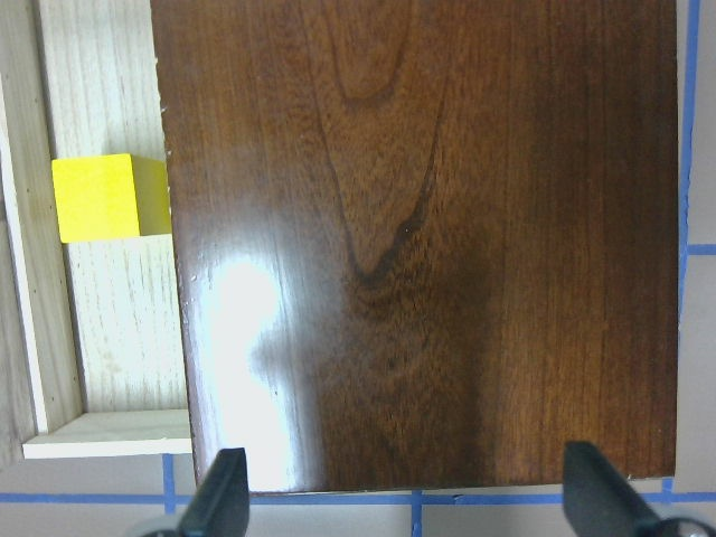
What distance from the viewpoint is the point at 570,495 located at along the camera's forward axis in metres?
0.142

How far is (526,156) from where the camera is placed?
275 millimetres

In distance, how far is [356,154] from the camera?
27.7cm

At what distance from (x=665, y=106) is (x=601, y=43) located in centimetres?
4.7

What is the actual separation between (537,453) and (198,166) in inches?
9.66

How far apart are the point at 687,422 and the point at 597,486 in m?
0.457

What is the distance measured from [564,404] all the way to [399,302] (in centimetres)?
10.8

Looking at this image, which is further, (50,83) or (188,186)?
(50,83)

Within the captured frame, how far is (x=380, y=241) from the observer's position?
0.281 meters

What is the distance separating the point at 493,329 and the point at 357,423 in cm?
9.3

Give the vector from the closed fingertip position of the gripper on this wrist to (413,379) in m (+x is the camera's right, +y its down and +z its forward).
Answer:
(0.016, 0.004, 0.128)

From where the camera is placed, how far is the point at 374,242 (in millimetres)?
281

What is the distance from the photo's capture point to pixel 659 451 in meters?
0.287

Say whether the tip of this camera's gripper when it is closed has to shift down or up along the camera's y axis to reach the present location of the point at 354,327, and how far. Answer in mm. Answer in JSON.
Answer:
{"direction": "up", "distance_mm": 26}

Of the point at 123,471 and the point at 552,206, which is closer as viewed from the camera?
the point at 552,206

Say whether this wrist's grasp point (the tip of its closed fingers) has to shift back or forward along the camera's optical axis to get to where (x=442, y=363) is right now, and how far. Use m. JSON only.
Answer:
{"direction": "forward", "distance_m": 0.126}

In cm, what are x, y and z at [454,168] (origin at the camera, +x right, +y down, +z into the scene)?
(4.9, -5.3, 27.6)

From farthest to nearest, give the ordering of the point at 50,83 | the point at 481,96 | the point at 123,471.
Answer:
the point at 123,471
the point at 50,83
the point at 481,96

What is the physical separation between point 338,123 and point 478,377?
6.23 inches

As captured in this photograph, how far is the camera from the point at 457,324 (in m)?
0.285

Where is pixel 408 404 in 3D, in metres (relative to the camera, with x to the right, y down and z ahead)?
(0.026, 0.077, 0.290)

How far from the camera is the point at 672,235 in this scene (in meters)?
0.275

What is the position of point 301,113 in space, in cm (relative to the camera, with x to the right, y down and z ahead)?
(-3.3, -8.2, 27.5)

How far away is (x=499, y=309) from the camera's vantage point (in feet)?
0.930

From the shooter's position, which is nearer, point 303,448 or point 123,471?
point 303,448

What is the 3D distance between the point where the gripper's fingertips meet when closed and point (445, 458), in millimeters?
145

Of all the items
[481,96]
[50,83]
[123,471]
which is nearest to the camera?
[481,96]
